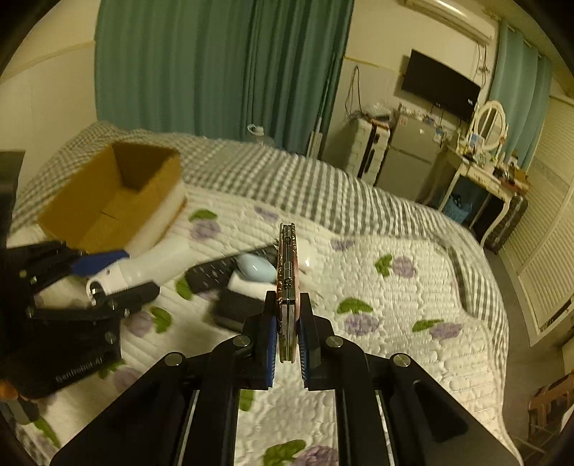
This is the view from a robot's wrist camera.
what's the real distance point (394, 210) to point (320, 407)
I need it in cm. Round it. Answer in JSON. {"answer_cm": 42}
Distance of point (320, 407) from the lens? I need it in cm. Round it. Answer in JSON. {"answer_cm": 19}
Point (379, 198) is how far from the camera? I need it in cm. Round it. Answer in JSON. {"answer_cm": 49}
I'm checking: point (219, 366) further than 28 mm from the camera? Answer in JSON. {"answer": true}
